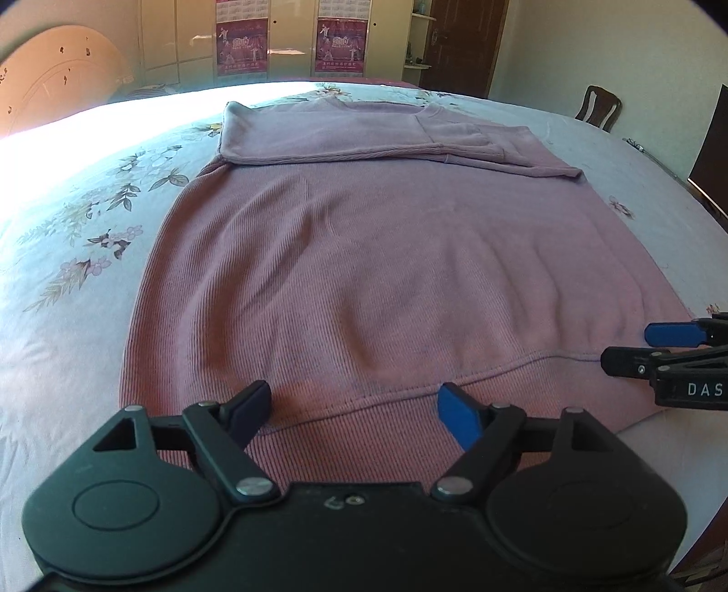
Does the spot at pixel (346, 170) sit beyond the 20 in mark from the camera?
No
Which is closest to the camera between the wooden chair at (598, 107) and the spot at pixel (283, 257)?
spot at pixel (283, 257)
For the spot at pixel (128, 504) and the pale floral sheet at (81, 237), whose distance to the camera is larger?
pale floral sheet at (81, 237)
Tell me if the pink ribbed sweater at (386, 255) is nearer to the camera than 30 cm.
Yes
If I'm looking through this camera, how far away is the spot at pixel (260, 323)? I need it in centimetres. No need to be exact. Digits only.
18
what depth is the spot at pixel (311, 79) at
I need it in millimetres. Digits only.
1753
